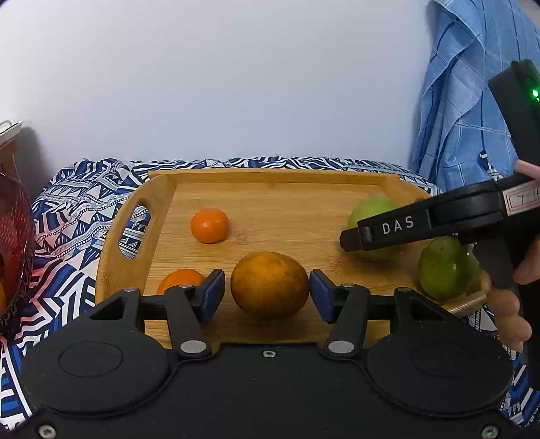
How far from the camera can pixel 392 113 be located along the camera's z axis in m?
0.527

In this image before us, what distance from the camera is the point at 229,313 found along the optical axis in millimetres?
170

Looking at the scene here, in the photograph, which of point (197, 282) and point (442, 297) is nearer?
point (197, 282)

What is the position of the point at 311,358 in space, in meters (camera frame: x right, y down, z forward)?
(0.011, 0.037, 0.057)

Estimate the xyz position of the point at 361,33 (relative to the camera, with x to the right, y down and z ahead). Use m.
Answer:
(0.193, -0.375, 0.402)

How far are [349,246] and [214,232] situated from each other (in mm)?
118

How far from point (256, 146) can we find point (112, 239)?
0.379m

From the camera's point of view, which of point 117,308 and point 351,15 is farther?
point 351,15

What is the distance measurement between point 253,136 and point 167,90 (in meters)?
0.194

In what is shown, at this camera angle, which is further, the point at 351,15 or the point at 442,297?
the point at 351,15

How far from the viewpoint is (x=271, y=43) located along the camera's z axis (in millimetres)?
392

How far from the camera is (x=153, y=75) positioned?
377 millimetres

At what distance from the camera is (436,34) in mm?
393

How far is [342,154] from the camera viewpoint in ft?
1.841

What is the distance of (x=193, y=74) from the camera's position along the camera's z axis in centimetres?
39.7

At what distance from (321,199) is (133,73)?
0.400m

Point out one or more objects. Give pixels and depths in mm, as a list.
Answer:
- wooden tray (270, 192): 315 mm
- large dull-orange fruit (269, 284): 131 mm
- blue checked cloth (466, 111): 401 mm

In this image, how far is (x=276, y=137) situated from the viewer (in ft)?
1.661
